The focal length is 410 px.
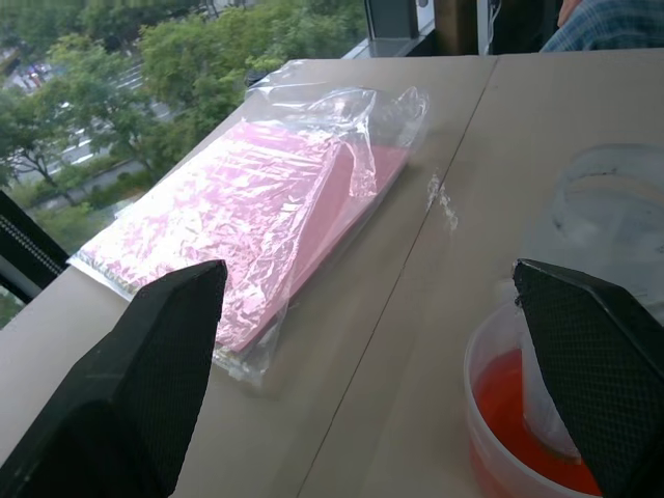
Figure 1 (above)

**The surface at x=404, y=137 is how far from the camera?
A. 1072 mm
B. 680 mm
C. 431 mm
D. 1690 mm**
C. 431 mm

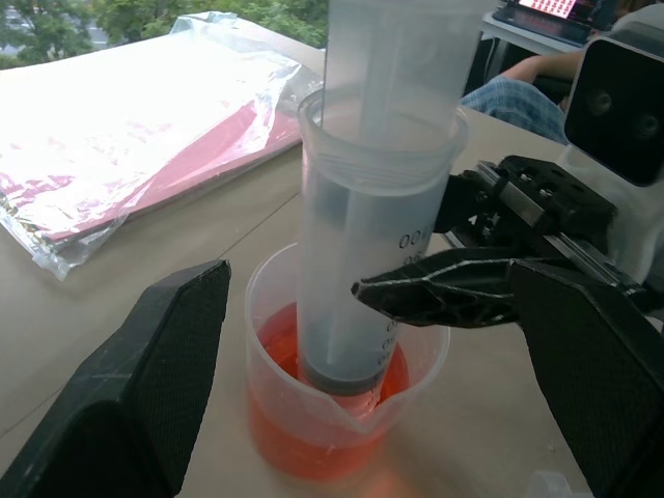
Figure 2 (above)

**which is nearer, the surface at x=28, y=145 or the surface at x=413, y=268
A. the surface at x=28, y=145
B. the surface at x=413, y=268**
B. the surface at x=413, y=268

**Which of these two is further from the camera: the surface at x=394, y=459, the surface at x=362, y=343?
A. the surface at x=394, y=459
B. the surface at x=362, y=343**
A. the surface at x=394, y=459

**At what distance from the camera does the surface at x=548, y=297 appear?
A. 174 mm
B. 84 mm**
B. 84 mm

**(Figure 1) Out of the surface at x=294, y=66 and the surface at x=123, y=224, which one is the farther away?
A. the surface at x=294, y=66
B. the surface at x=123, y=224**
A. the surface at x=294, y=66

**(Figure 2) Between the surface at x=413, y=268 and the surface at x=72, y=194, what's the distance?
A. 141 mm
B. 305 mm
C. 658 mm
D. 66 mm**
B. 305 mm

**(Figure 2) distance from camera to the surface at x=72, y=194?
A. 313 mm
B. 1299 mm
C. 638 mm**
A. 313 mm

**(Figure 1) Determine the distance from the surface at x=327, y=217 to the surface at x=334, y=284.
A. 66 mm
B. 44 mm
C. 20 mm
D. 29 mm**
A. 66 mm

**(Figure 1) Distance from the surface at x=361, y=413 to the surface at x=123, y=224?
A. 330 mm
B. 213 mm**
A. 330 mm

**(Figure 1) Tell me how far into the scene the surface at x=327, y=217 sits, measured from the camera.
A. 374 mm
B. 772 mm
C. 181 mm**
A. 374 mm

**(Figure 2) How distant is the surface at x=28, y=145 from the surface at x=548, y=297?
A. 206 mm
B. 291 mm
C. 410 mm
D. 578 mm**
C. 410 mm

